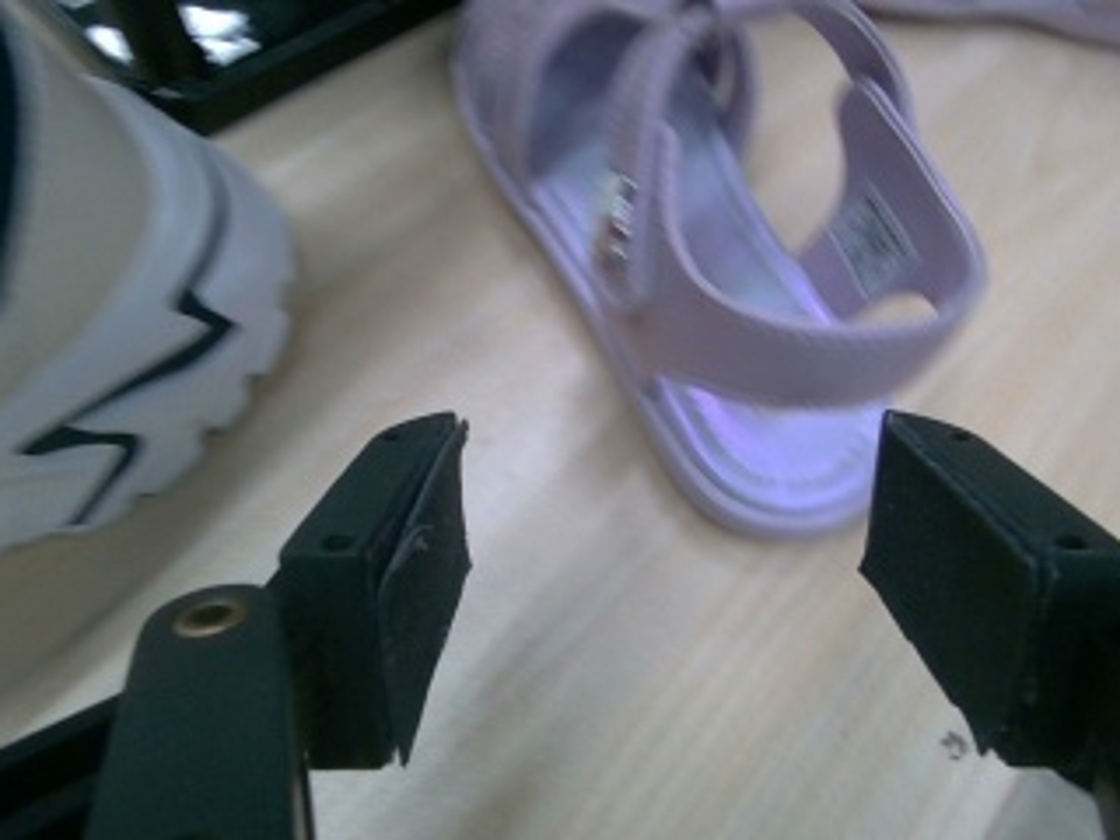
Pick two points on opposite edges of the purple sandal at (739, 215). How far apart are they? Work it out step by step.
Physical size: about 8.2 cm
Endpoints: (583, 308), (911, 113)
Apparent size = sqrt((911 - 583)^2 + (308 - 113)^2) = 382 px
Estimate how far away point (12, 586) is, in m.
0.144
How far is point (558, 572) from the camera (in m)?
0.156
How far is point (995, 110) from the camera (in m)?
0.239
